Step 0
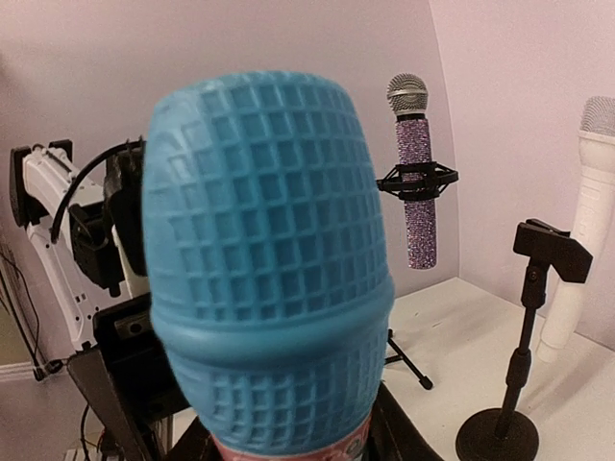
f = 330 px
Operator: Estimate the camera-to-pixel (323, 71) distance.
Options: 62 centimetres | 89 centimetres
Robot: 62 centimetres
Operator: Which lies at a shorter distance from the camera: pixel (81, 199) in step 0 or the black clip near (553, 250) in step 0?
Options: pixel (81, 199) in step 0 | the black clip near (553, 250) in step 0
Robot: the black clip near (553, 250) in step 0
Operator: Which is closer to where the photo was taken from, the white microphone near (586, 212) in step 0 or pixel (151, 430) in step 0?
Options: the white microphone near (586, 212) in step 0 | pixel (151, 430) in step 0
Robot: pixel (151, 430) in step 0
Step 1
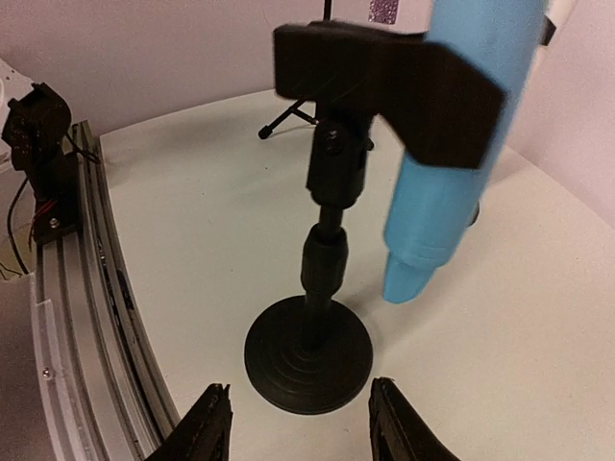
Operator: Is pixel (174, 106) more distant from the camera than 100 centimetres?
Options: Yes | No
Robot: No
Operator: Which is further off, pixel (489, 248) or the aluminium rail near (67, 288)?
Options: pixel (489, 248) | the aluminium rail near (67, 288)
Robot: pixel (489, 248)
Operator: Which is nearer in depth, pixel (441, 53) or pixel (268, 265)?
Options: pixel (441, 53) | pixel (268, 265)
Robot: pixel (441, 53)
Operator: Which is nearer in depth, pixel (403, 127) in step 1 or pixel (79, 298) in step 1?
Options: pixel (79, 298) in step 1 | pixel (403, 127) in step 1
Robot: pixel (403, 127) in step 1
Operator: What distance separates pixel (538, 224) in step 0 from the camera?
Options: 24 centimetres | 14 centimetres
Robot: 24 centimetres
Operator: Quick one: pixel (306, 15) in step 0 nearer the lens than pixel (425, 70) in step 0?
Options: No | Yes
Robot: Yes
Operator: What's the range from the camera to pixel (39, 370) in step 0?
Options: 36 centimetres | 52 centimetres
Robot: 52 centimetres
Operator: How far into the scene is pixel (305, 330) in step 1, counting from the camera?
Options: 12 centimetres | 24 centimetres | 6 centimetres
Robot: 24 centimetres
